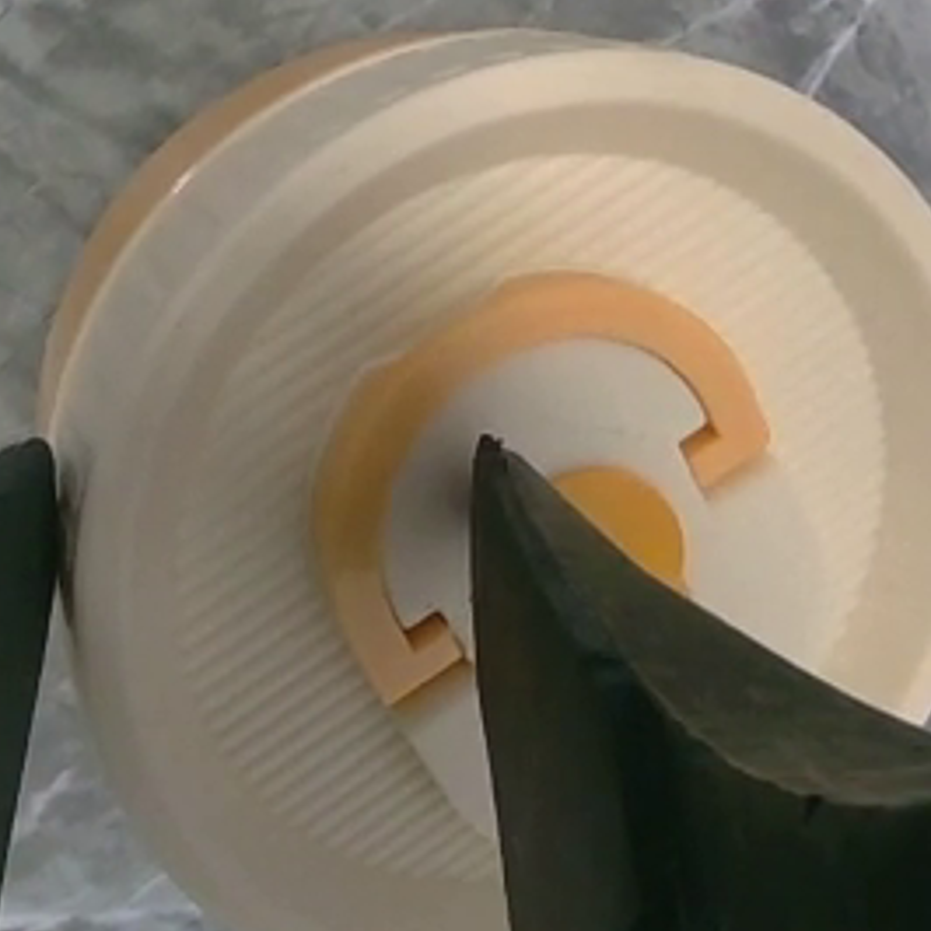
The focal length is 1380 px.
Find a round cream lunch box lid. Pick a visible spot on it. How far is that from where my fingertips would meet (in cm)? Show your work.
Where the fingertips would meet: at (256, 482), depth ≈ 14.9 cm
Round cream lunch box lid: at (635, 264), depth ≈ 15.3 cm
Ahead = object depth − fingertip depth = 15.3 − 14.9 = 0.4 cm
Right of the fingertips ≈ 4.2 cm
Down from the fingertips ≈ -2.4 cm
Distance = √(ahead² + right² + down²) = √(0.4² + 4.2² + (-2.4)²) = 4.9 cm
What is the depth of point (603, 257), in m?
0.152
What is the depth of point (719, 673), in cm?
8.7
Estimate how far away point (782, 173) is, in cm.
15.3
